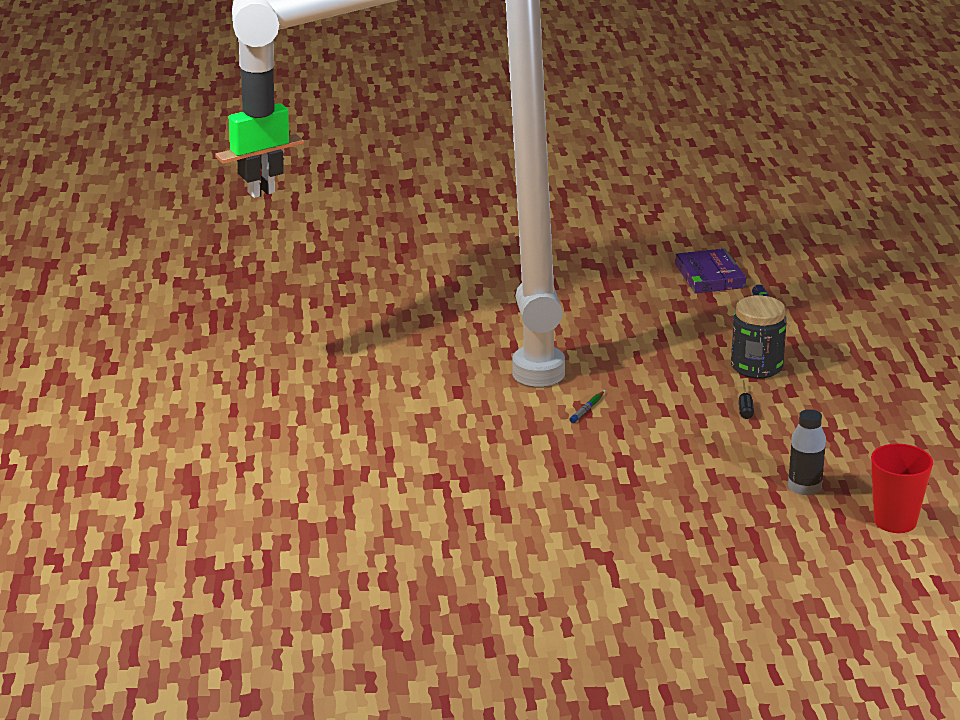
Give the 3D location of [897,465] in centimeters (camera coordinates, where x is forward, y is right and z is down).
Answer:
(265.2, 55.5, 14.0)

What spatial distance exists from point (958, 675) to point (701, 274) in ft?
3.413

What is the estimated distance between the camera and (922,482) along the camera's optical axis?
259.0cm

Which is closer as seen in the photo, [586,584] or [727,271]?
[586,584]

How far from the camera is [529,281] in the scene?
2.909 m

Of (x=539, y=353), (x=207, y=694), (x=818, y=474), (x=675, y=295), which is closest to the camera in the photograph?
(x=207, y=694)

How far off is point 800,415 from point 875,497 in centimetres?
14.9

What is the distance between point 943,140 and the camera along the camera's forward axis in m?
3.774

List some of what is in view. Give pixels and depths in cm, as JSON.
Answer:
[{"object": "box", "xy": [710, 270], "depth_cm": 326.3}, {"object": "bottle", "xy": [807, 454], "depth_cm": 268.3}]

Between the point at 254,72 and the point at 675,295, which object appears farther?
the point at 675,295

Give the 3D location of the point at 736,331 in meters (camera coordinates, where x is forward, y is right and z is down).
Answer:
(2.975, 0.383, -0.043)

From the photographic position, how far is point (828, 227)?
11.312 ft

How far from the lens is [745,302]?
2.982m

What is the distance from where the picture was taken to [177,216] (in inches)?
138.45

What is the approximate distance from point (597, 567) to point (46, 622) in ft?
2.294

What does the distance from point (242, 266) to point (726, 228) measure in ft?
2.736

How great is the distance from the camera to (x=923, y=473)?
258.0 centimetres

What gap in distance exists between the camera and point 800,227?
11.316 ft
